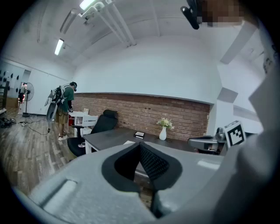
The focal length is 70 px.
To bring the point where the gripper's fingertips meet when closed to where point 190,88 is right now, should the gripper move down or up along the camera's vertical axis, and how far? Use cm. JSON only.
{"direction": "up", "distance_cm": 39.0}

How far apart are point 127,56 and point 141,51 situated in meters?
0.34

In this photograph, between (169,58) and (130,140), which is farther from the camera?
(169,58)

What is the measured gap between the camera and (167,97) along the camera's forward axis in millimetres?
995

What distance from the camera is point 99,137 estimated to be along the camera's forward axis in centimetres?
63.6

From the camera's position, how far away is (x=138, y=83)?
1.13 meters

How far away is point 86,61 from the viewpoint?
84.05 inches

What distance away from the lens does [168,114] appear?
1057 millimetres

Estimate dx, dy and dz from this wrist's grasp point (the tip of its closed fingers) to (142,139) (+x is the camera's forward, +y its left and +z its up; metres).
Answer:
(0.734, -0.019, -0.333)

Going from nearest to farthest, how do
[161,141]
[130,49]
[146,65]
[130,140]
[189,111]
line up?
[130,140] < [161,141] < [189,111] < [146,65] < [130,49]

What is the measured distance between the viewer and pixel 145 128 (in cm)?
116.4

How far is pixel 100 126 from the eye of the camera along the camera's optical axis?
119.1 centimetres

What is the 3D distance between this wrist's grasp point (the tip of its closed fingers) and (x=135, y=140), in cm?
74.4

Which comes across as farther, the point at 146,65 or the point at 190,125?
the point at 146,65

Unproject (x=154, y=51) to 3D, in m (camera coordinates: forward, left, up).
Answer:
(1.064, -0.291, 1.199)

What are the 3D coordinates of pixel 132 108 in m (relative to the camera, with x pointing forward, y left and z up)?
(1.286, 0.149, 0.046)

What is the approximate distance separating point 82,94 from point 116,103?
1.93 meters

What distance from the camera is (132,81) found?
3.845 feet

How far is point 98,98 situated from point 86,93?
2.319 ft

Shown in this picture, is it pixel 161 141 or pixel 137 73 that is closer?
pixel 161 141

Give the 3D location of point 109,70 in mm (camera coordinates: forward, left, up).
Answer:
(1429, 762, 996)

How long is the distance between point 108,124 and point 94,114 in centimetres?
89.8

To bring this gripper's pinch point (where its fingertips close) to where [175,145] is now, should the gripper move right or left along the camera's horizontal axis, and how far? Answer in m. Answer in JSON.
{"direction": "right", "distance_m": 0.462}

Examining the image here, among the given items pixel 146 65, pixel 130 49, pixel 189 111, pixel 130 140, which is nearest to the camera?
pixel 130 140

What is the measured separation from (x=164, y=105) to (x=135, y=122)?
60.8 centimetres

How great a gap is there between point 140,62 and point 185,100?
43.67 inches

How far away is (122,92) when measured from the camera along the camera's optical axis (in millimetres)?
1234
